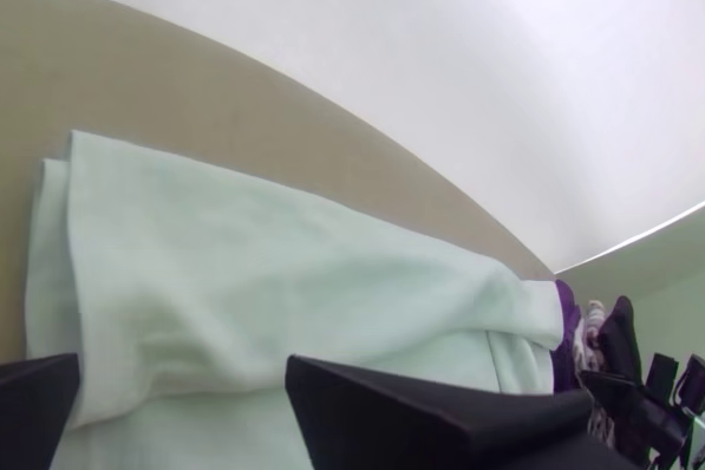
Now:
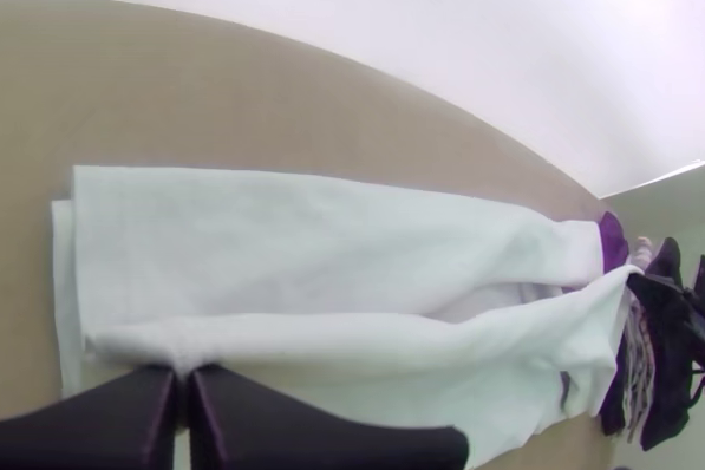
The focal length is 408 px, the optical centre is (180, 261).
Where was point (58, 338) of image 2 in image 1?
[20, 323]
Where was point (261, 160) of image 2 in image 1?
[253, 174]
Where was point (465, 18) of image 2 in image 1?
[437, 85]
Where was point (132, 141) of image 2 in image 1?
[128, 130]
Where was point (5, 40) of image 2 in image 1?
[13, 15]
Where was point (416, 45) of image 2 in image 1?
[387, 110]
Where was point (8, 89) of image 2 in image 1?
[8, 57]
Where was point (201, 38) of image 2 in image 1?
[202, 55]
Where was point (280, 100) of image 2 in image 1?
[272, 125]
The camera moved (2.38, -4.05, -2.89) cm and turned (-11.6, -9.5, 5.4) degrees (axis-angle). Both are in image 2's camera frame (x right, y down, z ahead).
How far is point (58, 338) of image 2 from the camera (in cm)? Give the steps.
Same point in image 1: (20, 323)
Lens distortion: too large to triangulate
Estimated depth: about 19.1 cm
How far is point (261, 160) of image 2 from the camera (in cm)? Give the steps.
Same point in image 1: (253, 174)
Lens distortion: small
Corrected for the turn = (253, 174) rotated by (11.6, 9.5, -5.4) degrees = (320, 65)
Shift in y = 65 - 160 = -95 px
Pixels from centre = 65 - 261 = -196 px
Depth = (focal length * move down - pixels from centre * move ahead) / shift = (408 * (-4.05) - (-196) * (-2.89)) / (-95) = (-1652.4 - 566.44) / (-95) = -2218.84 / (-95) = 23.4 cm
